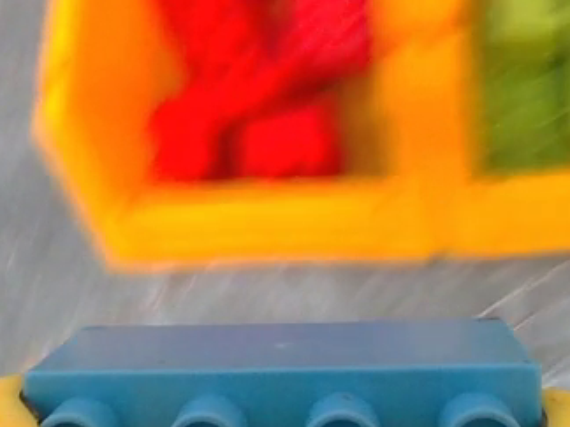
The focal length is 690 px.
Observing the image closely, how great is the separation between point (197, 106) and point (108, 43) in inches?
1.51

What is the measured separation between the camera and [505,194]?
0.667 feet

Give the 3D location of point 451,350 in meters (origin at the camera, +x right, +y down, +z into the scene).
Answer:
(0.019, 0.016, 0.081)

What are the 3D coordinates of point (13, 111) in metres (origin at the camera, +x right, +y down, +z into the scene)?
(-0.125, -0.047, 0.319)

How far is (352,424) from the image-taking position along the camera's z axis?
0.078m

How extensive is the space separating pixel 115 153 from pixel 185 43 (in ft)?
0.158

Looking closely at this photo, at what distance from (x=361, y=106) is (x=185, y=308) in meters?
0.106

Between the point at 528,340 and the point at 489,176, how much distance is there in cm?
6.8

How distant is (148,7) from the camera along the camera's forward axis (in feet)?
0.850

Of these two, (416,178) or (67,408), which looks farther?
(416,178)

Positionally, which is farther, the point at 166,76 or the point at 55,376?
the point at 166,76

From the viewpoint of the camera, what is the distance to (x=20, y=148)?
31.5 centimetres

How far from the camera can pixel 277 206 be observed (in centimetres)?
22.5

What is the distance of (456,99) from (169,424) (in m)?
0.130

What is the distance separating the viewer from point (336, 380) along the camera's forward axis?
0.077 meters

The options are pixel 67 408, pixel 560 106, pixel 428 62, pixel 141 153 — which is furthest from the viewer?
pixel 141 153

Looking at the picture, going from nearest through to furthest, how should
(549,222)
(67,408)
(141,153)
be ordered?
1. (67,408)
2. (549,222)
3. (141,153)

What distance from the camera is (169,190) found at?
247 millimetres

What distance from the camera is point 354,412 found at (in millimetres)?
74

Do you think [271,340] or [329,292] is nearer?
[271,340]

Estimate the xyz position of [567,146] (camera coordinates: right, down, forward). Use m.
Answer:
(0.097, -0.023, 0.230)

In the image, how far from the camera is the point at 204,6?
24.5cm
